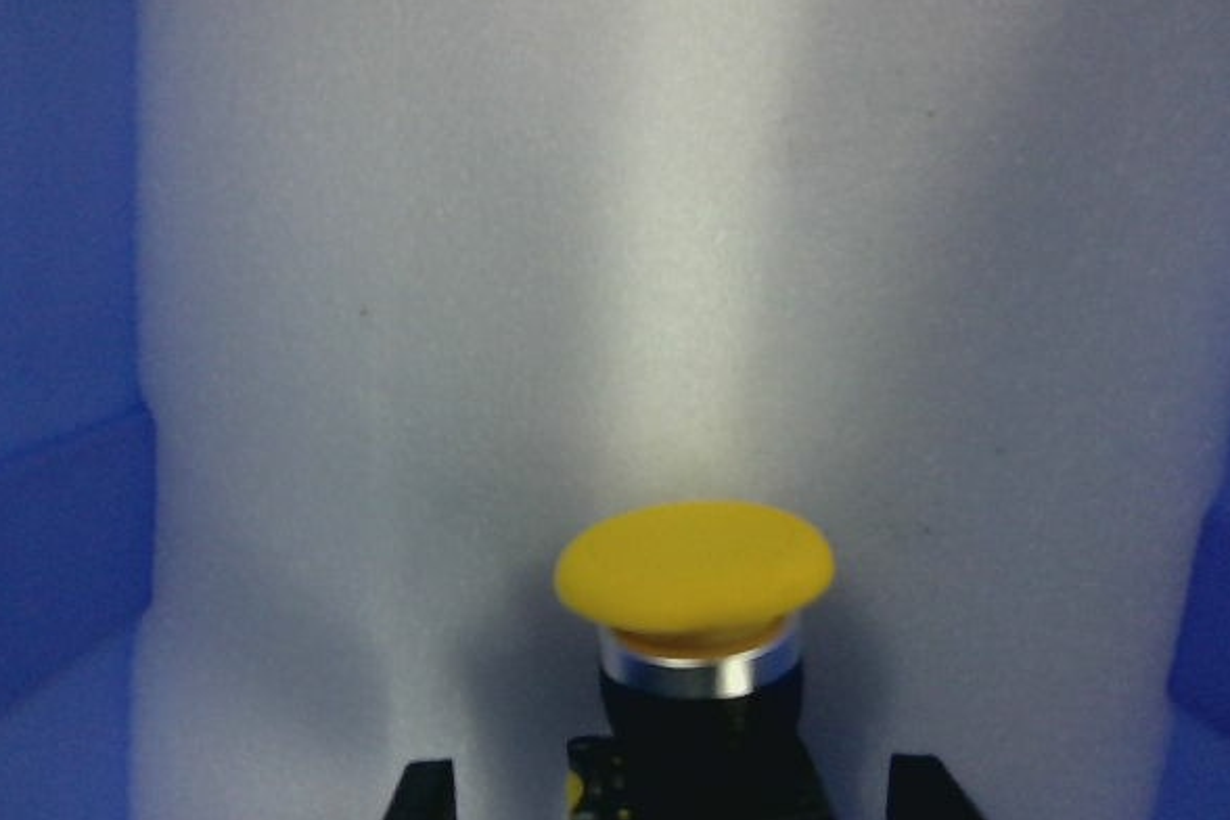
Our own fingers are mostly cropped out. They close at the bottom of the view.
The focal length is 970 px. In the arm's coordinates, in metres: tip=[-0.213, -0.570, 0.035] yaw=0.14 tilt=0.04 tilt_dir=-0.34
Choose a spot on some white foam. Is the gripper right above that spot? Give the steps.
White foam: pixel (532, 243)
Spot straight below the gripper: (669, 802)
Error right in the image ~ -0.020 m
Error up in the image ~ 0.091 m
Image right, in the arm's axes = (cos(yaw), sin(yaw)) = (cos(0.14), sin(0.14)) = (0.990, 0.140)
Image up, in the arm's axes = (-sin(yaw), cos(yaw)) = (-0.140, 0.990)
Move = error right * image right + error up * image up = -0.020 * (0.990, 0.140) + 0.091 * (-0.140, 0.990) = (-0.033, 0.087) m
Target = tip + move = (-0.213, -0.570) + (-0.033, 0.087) = (-0.246, -0.483) m
Distance to move = sqrt((-0.033)**2 + 0.087**2) = 0.093 m
Lined up (within 0.02 m)? 0.093 >= 0.02, so no
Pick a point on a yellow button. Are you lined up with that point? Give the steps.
Yellow button: pixel (699, 576)
Spot straight below the gripper: (669, 802)
Error right in the image ~ 0.003 m
Error up in the image ~ 0.043 m
Image right, in the arm's axes = (cos(yaw), sin(yaw)) = (cos(0.14), sin(0.14)) = (0.990, 0.140)
Image up, in the arm's axes = (-sin(yaw), cos(yaw)) = (-0.140, 0.990)
Move = error right * image right + error up * image up = 0.003 * (0.990, 0.140) + 0.043 * (-0.140, 0.990) = (-0.003, 0.043) m
Target = tip + move = (-0.213, -0.570) + (-0.003, 0.043) = (-0.216, -0.527) m
Distance to move = sqrt((-0.003)**2 + 0.043**2) = 0.043 m
Lined up (within 0.02 m)? 0.043 >= 0.02, so no
